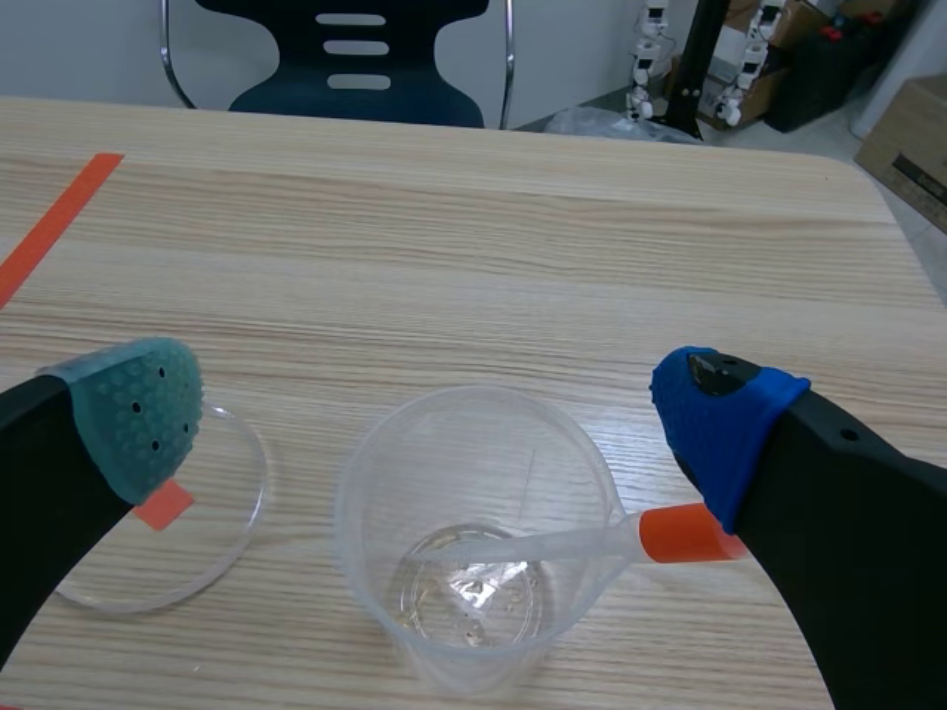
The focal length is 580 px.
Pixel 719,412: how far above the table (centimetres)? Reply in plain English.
Its height is 15.6cm.
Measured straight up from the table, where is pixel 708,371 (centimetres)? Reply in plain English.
It's 15.8cm up.
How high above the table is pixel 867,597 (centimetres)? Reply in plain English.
Its height is 16.5cm.
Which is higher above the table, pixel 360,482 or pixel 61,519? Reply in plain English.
Pixel 61,519 is higher.
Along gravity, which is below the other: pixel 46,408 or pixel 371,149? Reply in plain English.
It's pixel 371,149.
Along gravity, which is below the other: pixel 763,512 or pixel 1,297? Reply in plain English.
Pixel 1,297 is lower.
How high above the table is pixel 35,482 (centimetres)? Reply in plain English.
Its height is 16.6cm.
